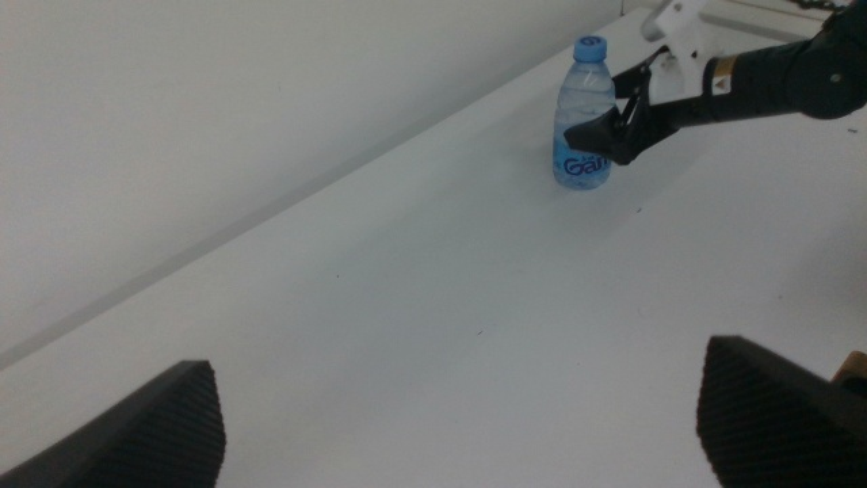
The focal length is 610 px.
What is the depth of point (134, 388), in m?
0.550
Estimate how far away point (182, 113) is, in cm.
62.3
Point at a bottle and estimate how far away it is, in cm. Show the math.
Location: (583, 114)
Opposite edges: (579, 189), (589, 36)
Span in pixels = √((589 - 579)² + (189 - 36)²) = 153 px
Actual span ≈ 15.7 cm
Distance = focal length × actual span / span in pixels = 610 × 15.7 / 153 = 62.6 cm
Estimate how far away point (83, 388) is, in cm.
55.4
